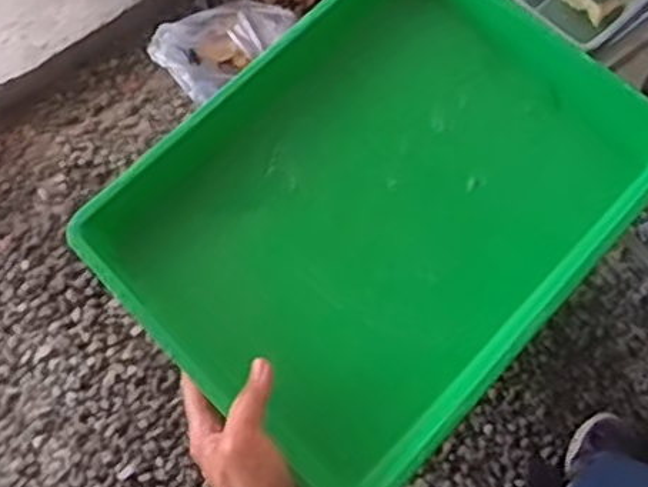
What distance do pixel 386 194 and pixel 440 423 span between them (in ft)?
0.635

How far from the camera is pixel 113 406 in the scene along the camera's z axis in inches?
59.79

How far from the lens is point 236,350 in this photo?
0.670m

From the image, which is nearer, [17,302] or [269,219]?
[269,219]

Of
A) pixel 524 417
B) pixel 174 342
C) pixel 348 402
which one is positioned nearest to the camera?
pixel 174 342

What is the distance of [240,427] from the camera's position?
577mm

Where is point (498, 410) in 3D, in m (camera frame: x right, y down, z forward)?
(0.291, 0.277, 1.482)

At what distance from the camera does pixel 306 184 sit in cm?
70.1

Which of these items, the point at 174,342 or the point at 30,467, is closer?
the point at 174,342

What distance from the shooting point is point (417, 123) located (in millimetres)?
706

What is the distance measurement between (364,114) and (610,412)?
95.0 cm

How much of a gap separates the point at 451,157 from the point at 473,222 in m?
0.055

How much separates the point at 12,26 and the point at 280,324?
1189 mm

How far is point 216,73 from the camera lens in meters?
1.580

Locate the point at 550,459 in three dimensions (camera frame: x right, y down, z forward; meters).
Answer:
(0.366, 0.347, 1.448)

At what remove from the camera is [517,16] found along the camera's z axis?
690 millimetres

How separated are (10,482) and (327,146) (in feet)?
3.463

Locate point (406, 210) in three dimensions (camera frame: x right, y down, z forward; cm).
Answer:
(6.7, -2.7, 71.0)

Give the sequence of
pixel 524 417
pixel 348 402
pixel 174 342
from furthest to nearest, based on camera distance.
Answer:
1. pixel 524 417
2. pixel 348 402
3. pixel 174 342

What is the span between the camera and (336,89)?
27.70 inches

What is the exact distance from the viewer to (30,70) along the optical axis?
162.8 centimetres

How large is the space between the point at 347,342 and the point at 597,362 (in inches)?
36.22

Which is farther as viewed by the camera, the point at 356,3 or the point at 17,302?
the point at 17,302
